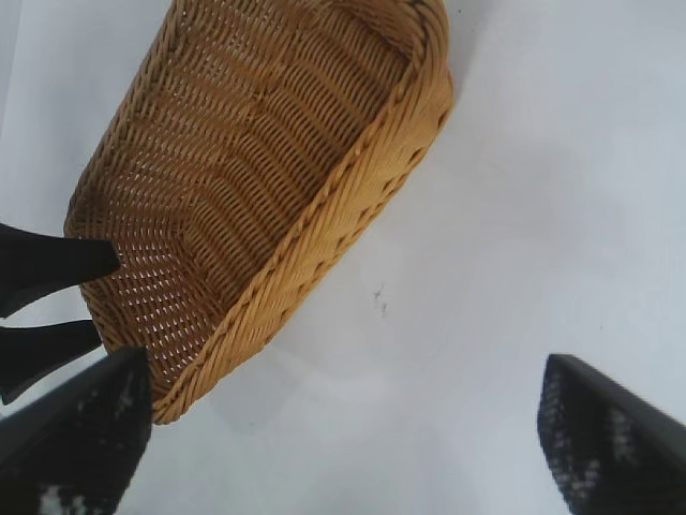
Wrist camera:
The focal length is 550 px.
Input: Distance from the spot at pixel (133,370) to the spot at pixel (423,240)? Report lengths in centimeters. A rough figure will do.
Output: 22
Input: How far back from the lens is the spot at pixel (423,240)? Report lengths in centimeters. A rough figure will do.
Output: 30
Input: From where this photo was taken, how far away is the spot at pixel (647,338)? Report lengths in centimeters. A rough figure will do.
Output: 24
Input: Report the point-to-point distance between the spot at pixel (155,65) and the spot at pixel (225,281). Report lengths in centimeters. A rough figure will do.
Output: 15
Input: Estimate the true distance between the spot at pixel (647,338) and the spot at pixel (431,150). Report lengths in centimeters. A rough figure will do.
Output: 14
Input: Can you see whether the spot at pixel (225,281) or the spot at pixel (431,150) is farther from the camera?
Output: spot at pixel (225,281)
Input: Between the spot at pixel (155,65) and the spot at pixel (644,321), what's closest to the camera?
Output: spot at pixel (644,321)
